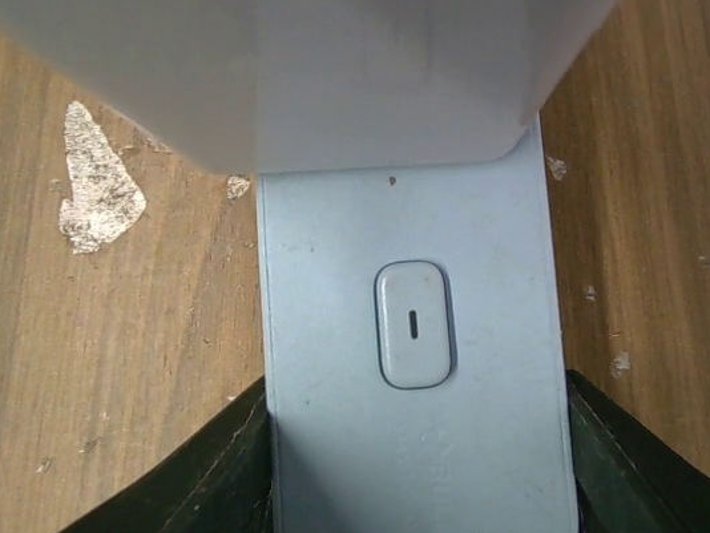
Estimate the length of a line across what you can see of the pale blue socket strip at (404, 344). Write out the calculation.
Physical size ≈ 4.3 cm
Opposite edges: (265, 357), (560, 330)
Size in pixels = √((560 - 265)² + (357 - 330)²) = 296 px
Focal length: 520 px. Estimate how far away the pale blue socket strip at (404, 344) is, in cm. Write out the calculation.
Depth = focal length · physical size / size in pixels = 520 · 4.3 / 296 = 7.6 cm
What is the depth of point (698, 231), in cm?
11.1
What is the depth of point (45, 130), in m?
0.113
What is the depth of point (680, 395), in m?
0.104
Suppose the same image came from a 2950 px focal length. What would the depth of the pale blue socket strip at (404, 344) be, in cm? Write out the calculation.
Depth = focal length · physical size / size in pixels = 2950 · 4.3 / 296 = 42.9 cm
